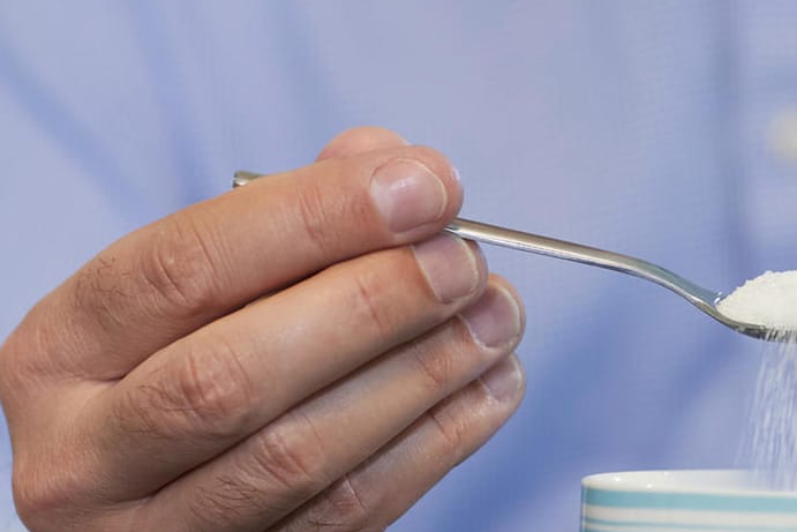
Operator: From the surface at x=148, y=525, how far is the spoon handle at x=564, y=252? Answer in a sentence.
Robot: The vector from the surface at x=148, y=525 to the spoon handle at x=564, y=252 has a length of 100 mm.
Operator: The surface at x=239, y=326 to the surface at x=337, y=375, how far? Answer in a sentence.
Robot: distance from the surface at x=239, y=326 to the surface at x=337, y=375 is roughly 21 mm
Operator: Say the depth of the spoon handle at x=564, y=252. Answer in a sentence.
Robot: From the viewpoint of this photo, the spoon handle at x=564, y=252 is 517 mm away.
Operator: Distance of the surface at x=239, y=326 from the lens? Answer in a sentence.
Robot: Looking through the camera, the surface at x=239, y=326 is about 504 mm away.
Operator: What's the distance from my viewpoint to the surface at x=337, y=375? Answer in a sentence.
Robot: The estimated depth of the surface at x=337, y=375 from the camera is 512 mm.
